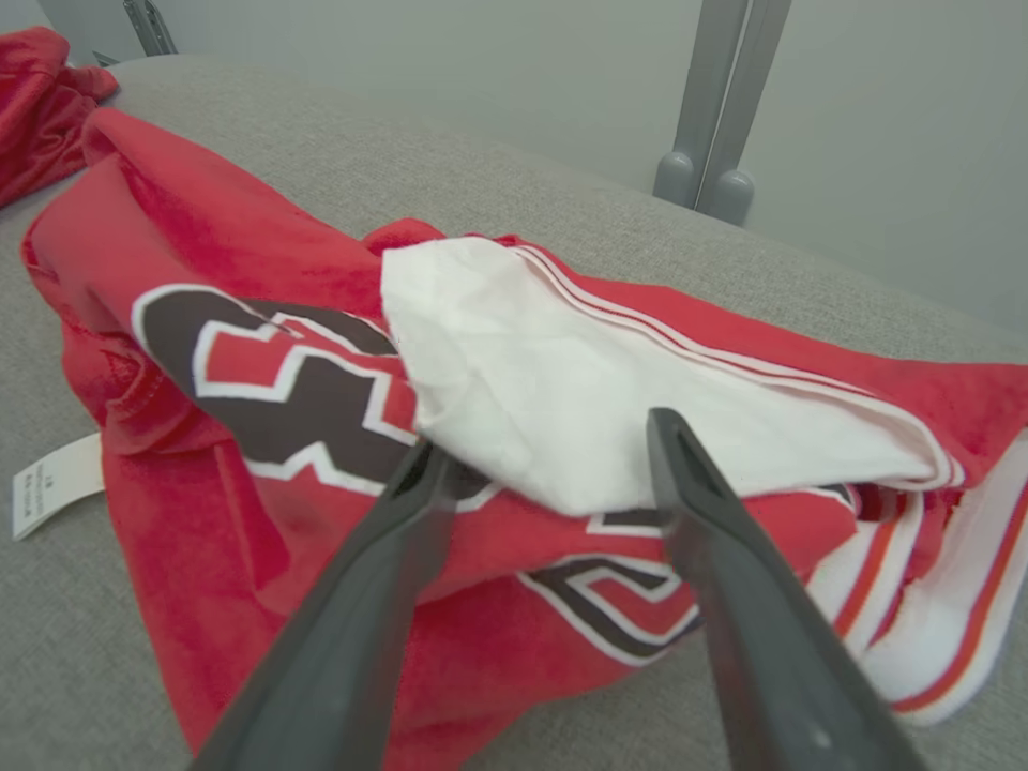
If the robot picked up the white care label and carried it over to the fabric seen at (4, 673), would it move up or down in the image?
down
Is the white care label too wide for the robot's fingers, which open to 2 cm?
yes
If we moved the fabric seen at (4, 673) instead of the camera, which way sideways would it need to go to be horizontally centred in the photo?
right
